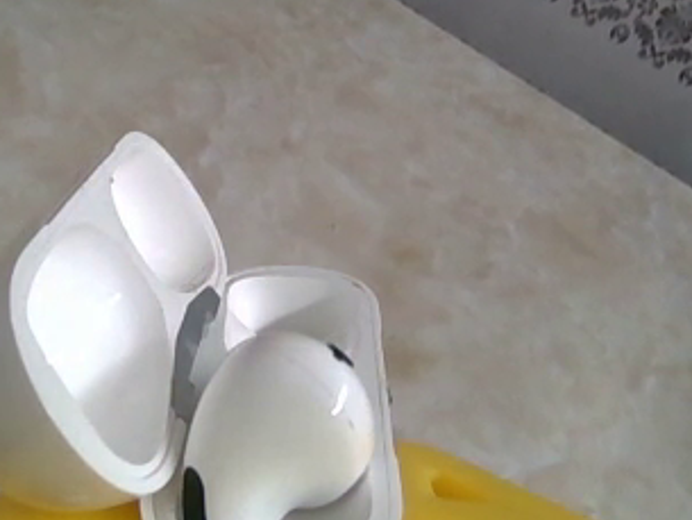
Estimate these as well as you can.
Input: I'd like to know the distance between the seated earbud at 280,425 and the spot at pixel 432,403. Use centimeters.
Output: 30.9 centimetres
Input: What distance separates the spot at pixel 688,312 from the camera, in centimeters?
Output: 52.0 centimetres
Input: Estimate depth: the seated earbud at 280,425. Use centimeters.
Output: 7.2 centimetres
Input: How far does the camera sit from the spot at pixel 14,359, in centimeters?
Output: 6.1 centimetres
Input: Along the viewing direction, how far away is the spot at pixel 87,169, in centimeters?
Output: 37.5 centimetres
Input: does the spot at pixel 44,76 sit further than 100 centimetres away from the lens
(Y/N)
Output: N
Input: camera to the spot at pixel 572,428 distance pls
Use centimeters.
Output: 40.4 centimetres
